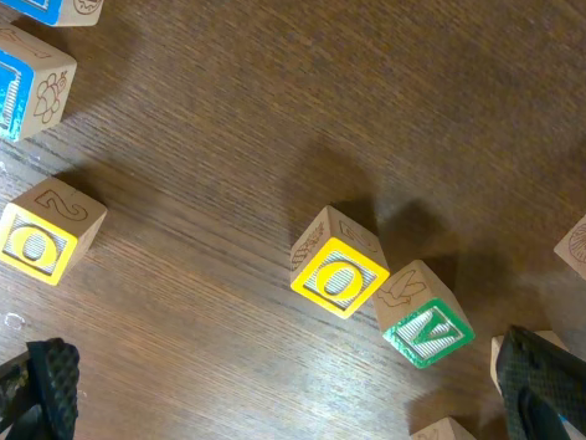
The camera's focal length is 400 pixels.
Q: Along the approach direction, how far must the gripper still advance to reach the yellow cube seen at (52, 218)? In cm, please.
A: 7.7 cm
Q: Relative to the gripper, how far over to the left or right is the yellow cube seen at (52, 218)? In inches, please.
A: left by 3.6 in
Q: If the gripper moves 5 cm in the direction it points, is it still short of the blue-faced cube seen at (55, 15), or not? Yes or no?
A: yes
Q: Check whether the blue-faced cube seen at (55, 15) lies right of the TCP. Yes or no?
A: no
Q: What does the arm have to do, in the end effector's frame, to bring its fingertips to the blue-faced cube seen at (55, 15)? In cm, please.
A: left by 7.0 cm; up by 7.4 cm; forward by 7.2 cm
